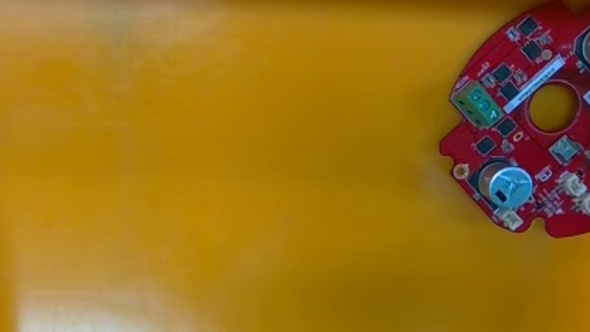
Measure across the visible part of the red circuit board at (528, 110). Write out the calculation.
True size: about 8.3 cm
Endpoints: (528, 12), (528, 227)
Apparent size = 227 - 12 = 215 px
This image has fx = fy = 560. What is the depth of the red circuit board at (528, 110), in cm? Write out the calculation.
Distance from the camera = focal length * true size / apparent size = 560 * 8.3 / 215 = 21.6 cm
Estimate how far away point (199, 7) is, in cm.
20.4
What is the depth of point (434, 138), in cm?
22.5
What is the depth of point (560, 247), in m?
0.245
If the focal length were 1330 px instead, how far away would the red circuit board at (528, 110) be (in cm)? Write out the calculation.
Distance from the camera = focal length * true size / apparent size = 1330 * 8.3 / 215 = 51.3 cm
